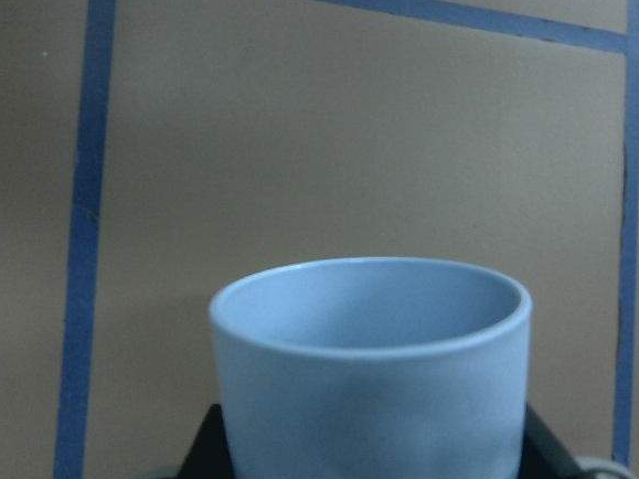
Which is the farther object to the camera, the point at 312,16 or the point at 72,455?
the point at 312,16

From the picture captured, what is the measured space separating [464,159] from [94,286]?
160 millimetres

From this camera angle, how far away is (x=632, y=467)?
0.792 ft

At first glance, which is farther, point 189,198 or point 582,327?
point 582,327

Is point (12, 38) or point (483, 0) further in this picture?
point (483, 0)

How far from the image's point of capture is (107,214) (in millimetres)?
193

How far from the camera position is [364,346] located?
20.3 centimetres

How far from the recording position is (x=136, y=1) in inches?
7.72

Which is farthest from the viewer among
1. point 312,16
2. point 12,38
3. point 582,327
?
point 582,327

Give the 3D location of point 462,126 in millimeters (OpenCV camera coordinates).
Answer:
(63, -50, 225)

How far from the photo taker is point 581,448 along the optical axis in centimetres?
23.5

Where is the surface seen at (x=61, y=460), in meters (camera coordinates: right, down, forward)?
(-0.094, 0.081, 0.188)

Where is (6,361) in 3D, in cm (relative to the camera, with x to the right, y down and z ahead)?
(-11.2, 4.4, 18.5)

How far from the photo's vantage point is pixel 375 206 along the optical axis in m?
0.22

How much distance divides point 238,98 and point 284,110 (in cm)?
1.9

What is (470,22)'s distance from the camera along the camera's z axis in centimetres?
22.6

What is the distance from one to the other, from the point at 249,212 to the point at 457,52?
0.12 metres

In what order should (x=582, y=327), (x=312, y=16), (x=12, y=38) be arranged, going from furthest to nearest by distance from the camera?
(x=582, y=327) > (x=312, y=16) > (x=12, y=38)

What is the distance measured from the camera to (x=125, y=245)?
0.637ft

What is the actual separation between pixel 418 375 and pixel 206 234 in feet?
0.34

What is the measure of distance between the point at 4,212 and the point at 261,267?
0.09m

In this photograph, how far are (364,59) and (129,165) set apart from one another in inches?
4.13

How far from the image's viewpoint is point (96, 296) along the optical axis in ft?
0.63
